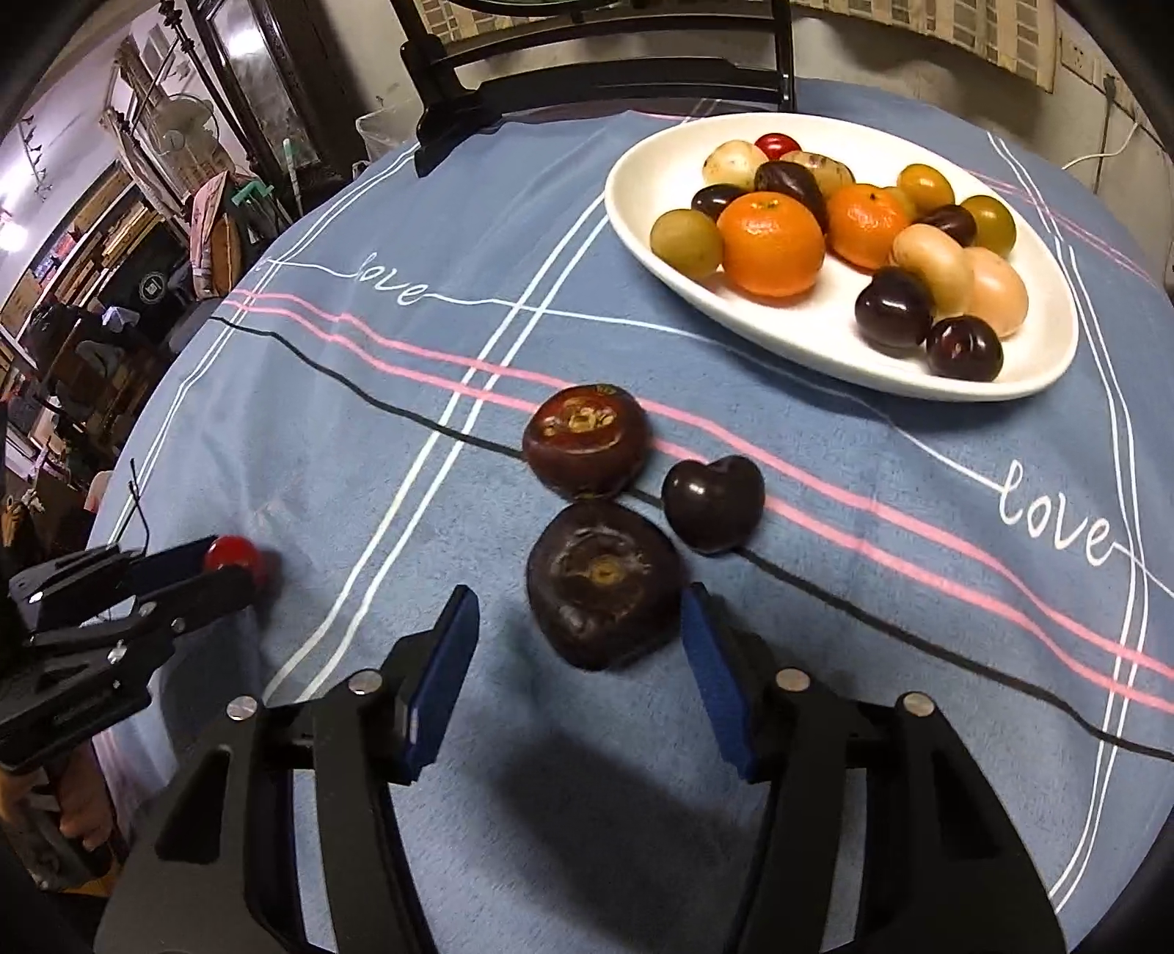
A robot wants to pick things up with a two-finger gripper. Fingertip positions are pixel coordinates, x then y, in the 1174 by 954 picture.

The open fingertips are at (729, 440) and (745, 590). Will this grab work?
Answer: Yes

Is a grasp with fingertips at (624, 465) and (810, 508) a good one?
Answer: No

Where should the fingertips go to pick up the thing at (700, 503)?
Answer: [[704, 423], [722, 616]]

